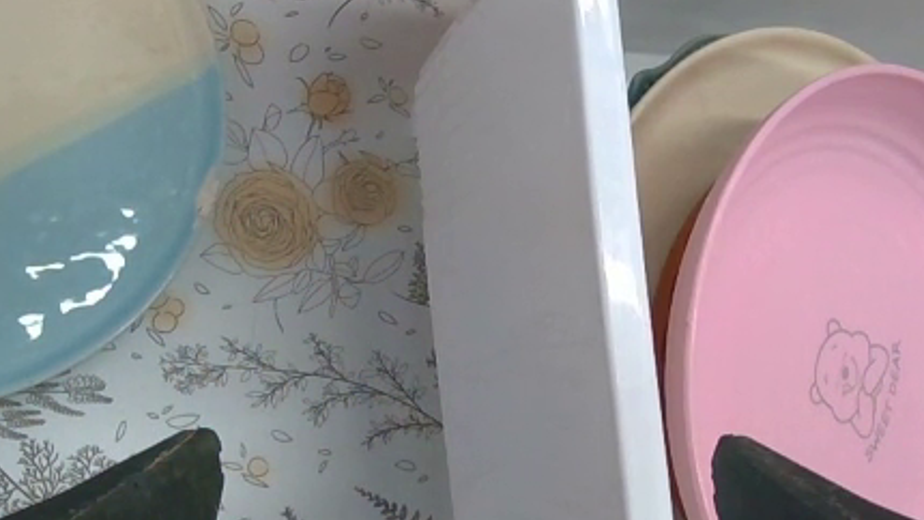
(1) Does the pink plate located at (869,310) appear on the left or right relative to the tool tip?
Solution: right
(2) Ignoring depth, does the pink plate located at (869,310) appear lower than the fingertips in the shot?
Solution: no
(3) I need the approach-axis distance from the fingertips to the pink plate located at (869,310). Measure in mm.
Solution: 114
